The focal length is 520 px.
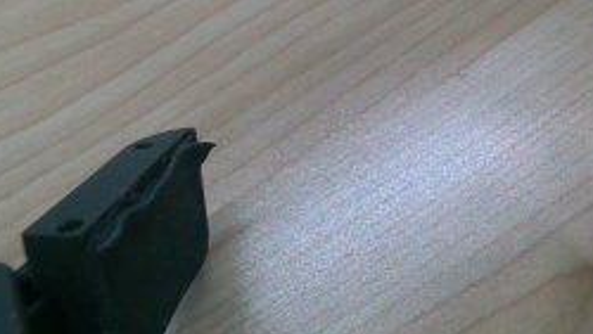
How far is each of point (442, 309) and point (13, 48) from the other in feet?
0.40

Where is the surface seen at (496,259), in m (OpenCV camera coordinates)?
(0.042, 0.019, 0.103)

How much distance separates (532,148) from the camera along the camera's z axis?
0.11m

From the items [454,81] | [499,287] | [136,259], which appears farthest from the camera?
[454,81]

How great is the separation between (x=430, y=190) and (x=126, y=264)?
0.07 m

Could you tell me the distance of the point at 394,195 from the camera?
0.367 feet

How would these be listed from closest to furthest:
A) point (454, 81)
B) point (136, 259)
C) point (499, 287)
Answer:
1. point (136, 259)
2. point (499, 287)
3. point (454, 81)

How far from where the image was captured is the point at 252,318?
0.340 feet

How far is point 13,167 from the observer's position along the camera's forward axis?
125 mm

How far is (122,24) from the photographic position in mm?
142

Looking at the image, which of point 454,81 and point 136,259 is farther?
point 454,81

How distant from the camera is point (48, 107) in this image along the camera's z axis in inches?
5.19

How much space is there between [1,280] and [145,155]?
2.7 cm

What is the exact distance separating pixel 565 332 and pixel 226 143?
8.3 centimetres

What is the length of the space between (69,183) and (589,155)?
0.12 m

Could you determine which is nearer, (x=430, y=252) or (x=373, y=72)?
(x=430, y=252)

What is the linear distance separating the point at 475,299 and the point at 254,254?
0.05 metres

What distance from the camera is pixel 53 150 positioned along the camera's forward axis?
0.414ft

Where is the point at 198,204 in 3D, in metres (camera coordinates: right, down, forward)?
(-0.017, 0.007, 0.097)

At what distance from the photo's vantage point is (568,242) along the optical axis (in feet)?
0.34

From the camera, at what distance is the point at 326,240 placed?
0.11m

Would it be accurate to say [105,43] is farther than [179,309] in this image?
Yes

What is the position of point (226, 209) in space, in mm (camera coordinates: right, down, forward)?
(-15, 9, 115)
